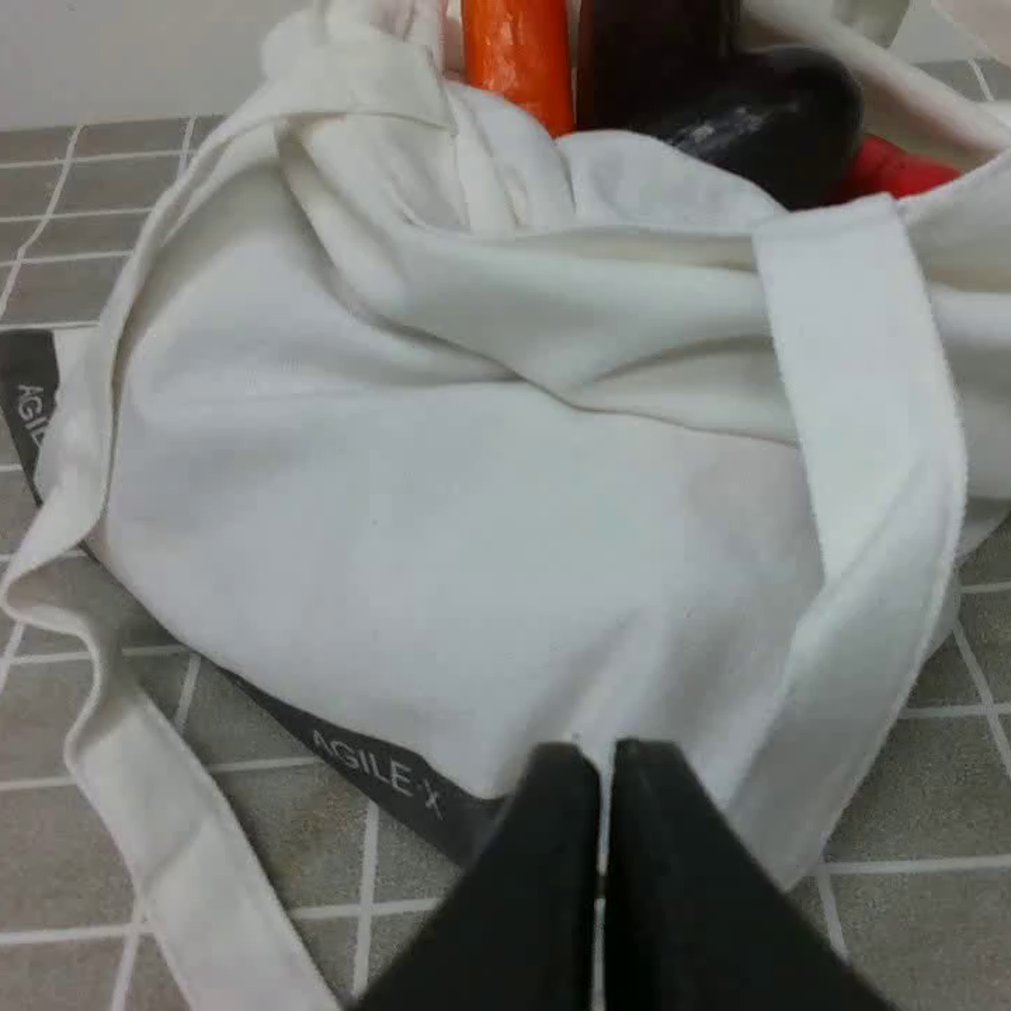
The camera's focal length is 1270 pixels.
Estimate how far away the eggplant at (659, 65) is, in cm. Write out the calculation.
Actual span ≈ 3.4 cm
Endpoints: (577, 65), (719, 65)
Span in pixels = 719 − 577 = 142 px
Distance = focal length × actual span / span in pixels = 1270 × 3.4 / 142 = 30.4 cm
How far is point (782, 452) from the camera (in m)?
0.25
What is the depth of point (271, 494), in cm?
26.4
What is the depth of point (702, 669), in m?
0.24
